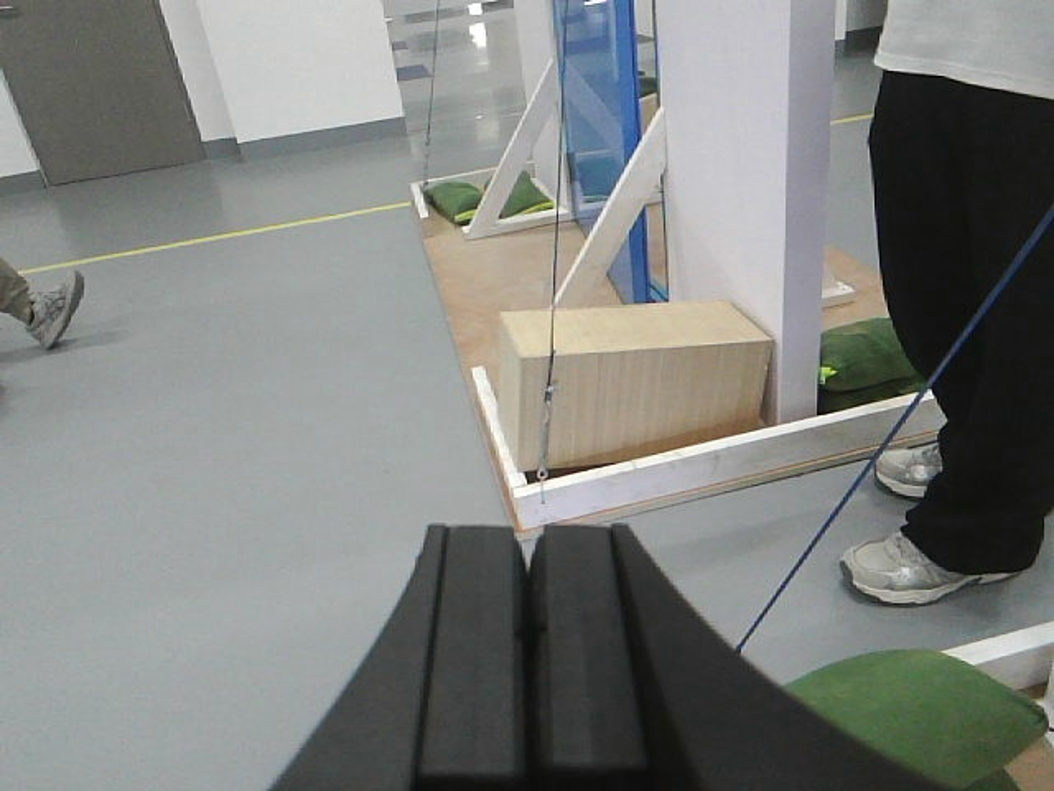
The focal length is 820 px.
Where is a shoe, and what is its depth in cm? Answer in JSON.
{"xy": [53, 305], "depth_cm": 260.1}
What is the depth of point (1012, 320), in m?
0.976
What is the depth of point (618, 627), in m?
0.096
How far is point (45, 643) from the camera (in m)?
1.435
